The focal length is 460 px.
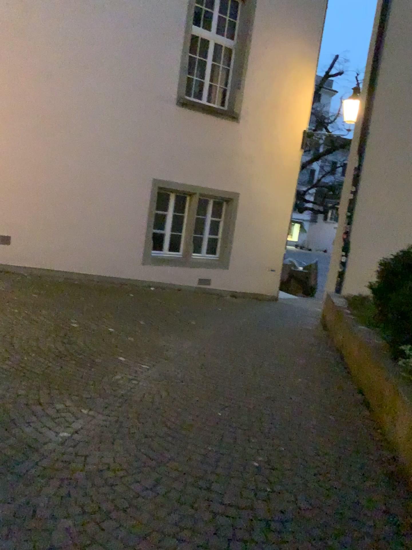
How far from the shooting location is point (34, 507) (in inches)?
85.7

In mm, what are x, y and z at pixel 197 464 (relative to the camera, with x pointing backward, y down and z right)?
(-2725, 1165, -47)

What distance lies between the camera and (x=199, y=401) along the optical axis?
12.2 feet

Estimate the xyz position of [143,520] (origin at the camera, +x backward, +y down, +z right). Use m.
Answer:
(-2.18, 1.20, -0.29)

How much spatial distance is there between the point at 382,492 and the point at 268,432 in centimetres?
86

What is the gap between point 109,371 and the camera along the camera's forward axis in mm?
4125

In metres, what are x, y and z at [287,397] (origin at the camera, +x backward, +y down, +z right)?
(-4.03, 1.13, 0.73)

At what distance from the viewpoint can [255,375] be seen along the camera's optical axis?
4555 mm

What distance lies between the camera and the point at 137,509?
7.38ft

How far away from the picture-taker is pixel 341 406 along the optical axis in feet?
13.1

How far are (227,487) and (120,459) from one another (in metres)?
0.65

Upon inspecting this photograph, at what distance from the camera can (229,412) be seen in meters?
3.55

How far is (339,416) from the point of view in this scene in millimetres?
3738

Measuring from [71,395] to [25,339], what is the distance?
1207 millimetres

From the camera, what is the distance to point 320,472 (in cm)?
279
